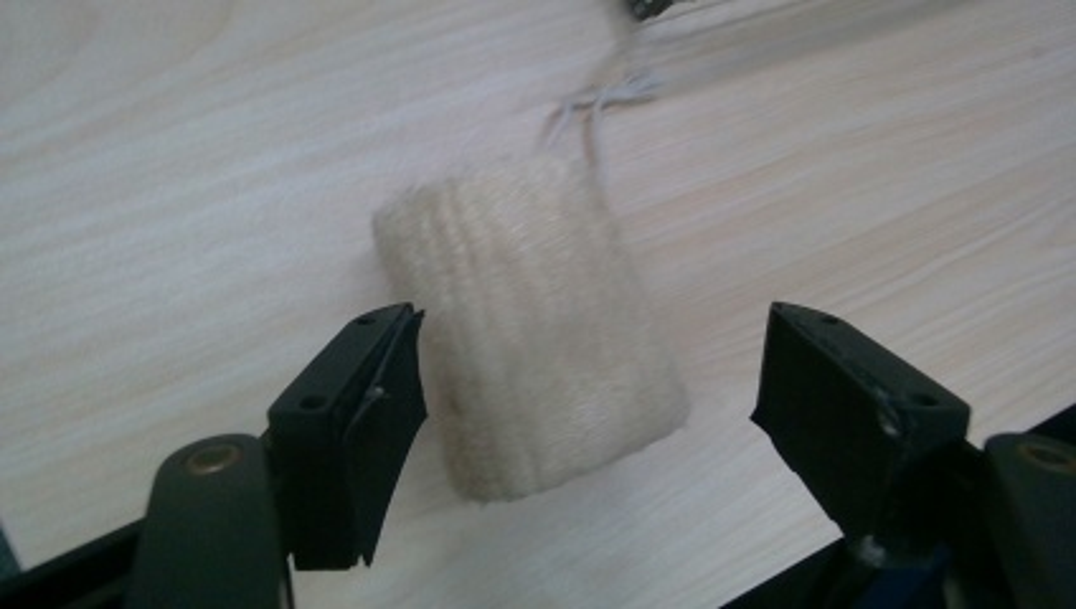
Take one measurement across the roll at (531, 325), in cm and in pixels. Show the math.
True size ≈ 7.4 cm
Edge pixels: (482, 173), (580, 474)
Apparent size = √((580 − 482)² + (474 − 173)²) = 317 px
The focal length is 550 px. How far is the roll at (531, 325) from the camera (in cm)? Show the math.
Depth = focal length × true size ÷ apparent size = 550 × 7.4 ÷ 317 = 12.8 cm
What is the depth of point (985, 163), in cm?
22.9
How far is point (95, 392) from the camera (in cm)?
15.2
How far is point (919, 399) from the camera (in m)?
0.071
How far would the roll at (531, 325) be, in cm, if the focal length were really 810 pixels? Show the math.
Depth = focal length × true size ÷ apparent size = 810 × 7.4 ÷ 317 = 18.9 cm
